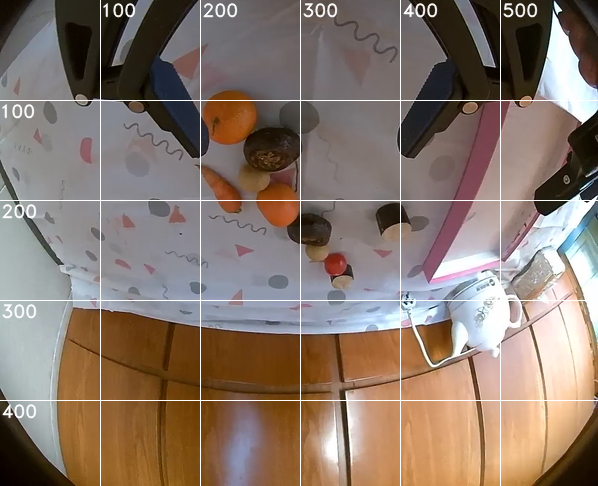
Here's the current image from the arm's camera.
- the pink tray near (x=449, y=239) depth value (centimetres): 24.2
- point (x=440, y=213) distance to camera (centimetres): 24.2
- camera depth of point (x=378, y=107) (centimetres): 15.5
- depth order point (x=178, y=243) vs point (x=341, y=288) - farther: point (x=341, y=288)
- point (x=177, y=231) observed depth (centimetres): 25.8
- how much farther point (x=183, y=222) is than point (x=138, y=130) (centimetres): 9.4
